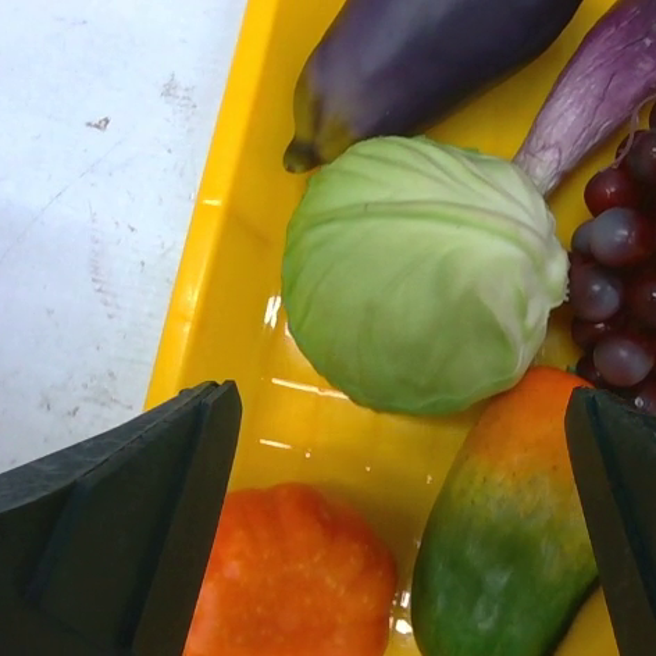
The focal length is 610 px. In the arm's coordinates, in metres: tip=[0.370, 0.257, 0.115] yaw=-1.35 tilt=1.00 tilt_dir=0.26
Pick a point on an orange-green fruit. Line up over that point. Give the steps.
Orange-green fruit: pixel (505, 576)
Going straight down, the gripper lands at: (410, 396)
Offset right in the image ~ 0.030 m
Offset up in the image ~ -0.056 m
Image right, in the arm's axes = (cos(yaw), sin(yaw)) = (cos(-1.35), sin(-1.35)) = (0.219, -0.976)
Image up, in the arm's axes = (-sin(yaw), cos(yaw)) = (0.976, 0.219)
Move = offset right * image right + offset up * image up = 0.030 * (0.219, -0.976) + (-0.056) * (0.976, 0.219) = (-0.048, -0.042) m
Goal = tip + move = (0.370, 0.257) + (-0.048, -0.042) = (0.322, 0.215) m
Distance to move = sqrt((-0.048)**2 + (-0.042)**2) = 0.064 m
Lined up before the move (within 0.02 m)? 0.064 >= 0.02, so no
